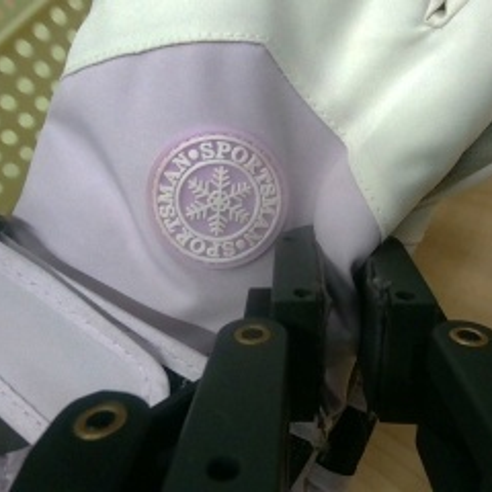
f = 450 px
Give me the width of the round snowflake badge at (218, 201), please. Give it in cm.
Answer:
2.8 cm
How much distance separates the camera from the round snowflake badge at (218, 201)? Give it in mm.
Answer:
97 mm
